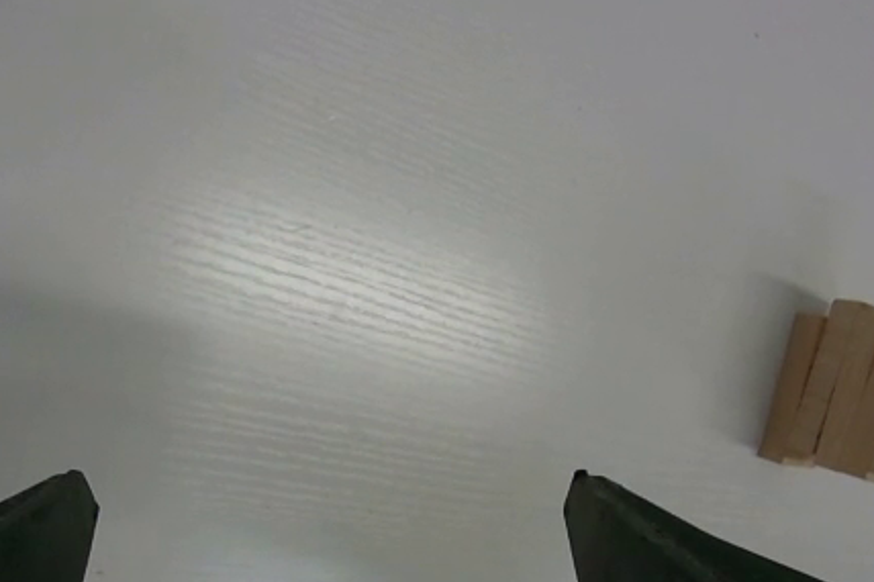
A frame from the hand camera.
Prompt: What is the fingertip distance to the light tan wood block near (868, 325)?
[A] 18.1 cm
[B] 32.1 cm
Response: [B] 32.1 cm

